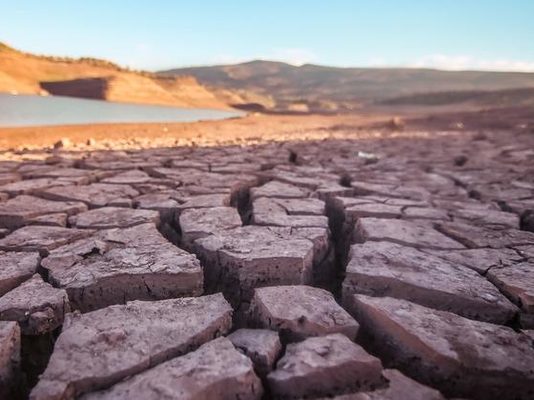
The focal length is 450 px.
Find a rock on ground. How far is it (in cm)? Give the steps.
Pixel: (423, 282)
Edges: (349, 261), (515, 309)
Span in the image = sqrt((515 - 349)**2 + (309 - 261)**2) = 173 px
Real span ~ 21.0 cm
Depth = focal length * real span / span in the image = 450 * 21.0 / 173 = 54.6 cm
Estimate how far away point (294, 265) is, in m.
0.587
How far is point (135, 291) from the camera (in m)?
0.546
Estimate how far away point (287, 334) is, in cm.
45.9
